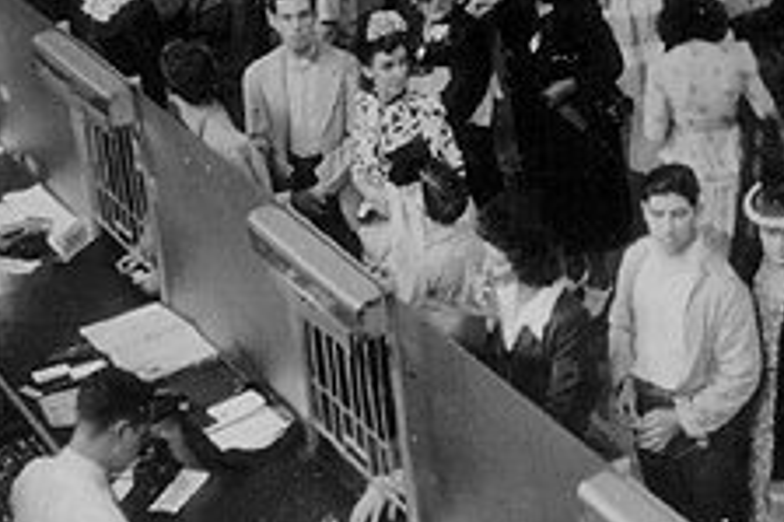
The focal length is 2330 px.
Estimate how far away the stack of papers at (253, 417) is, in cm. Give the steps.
Edge pixels: (204, 428), (289, 428)
True size ≈ 19.3 cm
Apparent size = 289 - 204 = 85 px
Depth = focal length · true size / apparent size = 2330 · 19.3 / 85 = 529.0 cm
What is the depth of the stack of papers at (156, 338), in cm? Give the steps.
Edge pixels: (80, 331), (217, 358)
True size ≈ 34.4 cm
Apparent size = √((217 - 80)² + (358 - 331)²) = 140 px
Depth = focal length · true size / apparent size = 2330 · 34.4 / 140 = 572.5 cm
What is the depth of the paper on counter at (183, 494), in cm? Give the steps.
Edge pixels: (147, 510), (210, 473)
True size ≈ 15.9 cm
Apparent size = √((210 - 147)² + (510 - 473)²) = 73 px
Depth = focal length · true size / apparent size = 2330 · 15.9 / 73 = 507.5 cm
